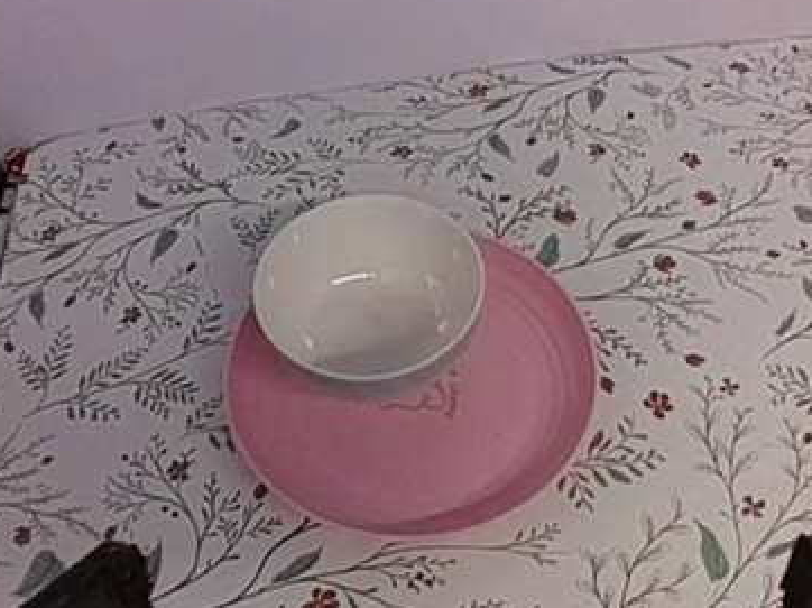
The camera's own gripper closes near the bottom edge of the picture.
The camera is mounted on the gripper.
Tool tip moves 500 millimeters along its heading. Still short of the pink saucer at 505,443 afterwards?
1) Yes
2) No
2) No
State the lateral offset of the pink saucer at 505,443 with respect to the gripper tips.
1) 21 millimeters left
2) 21 millimeters right
2) 21 millimeters right
